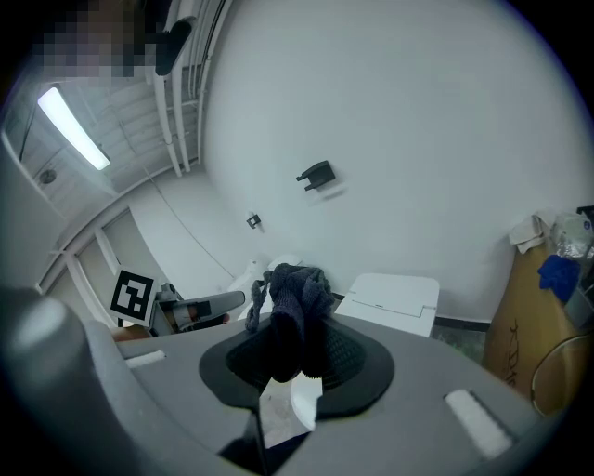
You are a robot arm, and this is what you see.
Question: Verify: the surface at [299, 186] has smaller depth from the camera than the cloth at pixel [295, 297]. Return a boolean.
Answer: False

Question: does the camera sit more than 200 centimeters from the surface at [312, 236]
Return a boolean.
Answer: False

